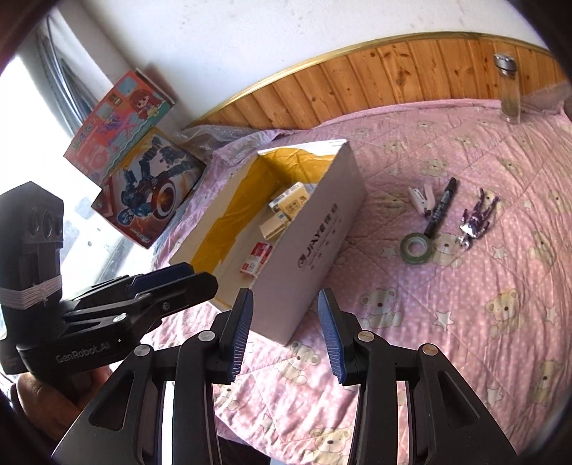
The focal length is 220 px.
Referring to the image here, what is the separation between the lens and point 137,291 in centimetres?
14.7

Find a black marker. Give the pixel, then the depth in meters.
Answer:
[441,207], 0.273 meters

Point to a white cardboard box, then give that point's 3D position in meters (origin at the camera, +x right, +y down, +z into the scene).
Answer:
(321, 228), at (0.050, -0.012, 0.289)

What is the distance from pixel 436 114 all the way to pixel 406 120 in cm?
9.6

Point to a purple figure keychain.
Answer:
(479, 218)

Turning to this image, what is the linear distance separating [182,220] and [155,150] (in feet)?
1.170

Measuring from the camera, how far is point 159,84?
711 millimetres

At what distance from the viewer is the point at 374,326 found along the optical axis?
0.241 meters

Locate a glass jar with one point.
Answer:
(509, 89)

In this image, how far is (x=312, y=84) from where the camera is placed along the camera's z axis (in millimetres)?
567

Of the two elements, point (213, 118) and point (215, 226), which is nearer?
point (215, 226)

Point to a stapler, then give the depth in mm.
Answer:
(421,195), 299 mm

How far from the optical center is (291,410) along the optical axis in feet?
0.713

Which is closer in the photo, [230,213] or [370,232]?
[370,232]

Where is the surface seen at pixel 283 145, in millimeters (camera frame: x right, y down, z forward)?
(1, -317, 713)

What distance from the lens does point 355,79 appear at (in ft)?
1.642

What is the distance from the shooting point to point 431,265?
24.7 cm

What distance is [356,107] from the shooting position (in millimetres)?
578

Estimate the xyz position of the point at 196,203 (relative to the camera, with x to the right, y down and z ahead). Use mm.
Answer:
(-313, -121, 747)

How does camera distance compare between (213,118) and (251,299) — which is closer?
(251,299)

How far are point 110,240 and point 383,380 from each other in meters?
5.060

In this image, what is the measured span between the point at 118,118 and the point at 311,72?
78.9 centimetres
